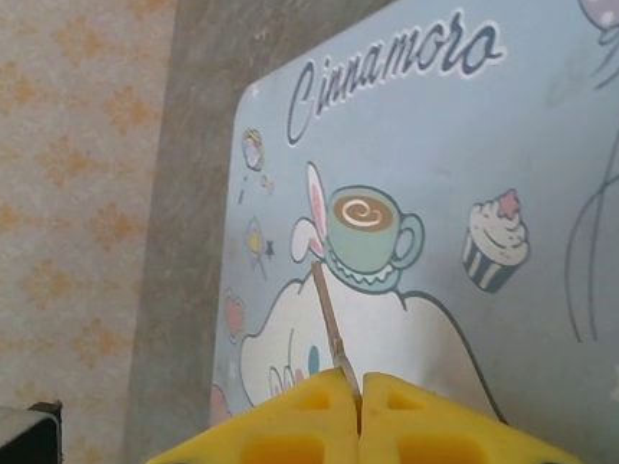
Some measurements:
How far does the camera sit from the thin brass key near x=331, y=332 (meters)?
0.133m
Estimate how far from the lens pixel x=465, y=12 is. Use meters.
0.108m
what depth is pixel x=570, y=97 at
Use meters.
0.088m
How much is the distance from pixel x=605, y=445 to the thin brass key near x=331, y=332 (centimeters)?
6.5cm
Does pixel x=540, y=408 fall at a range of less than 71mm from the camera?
No
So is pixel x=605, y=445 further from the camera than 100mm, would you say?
No
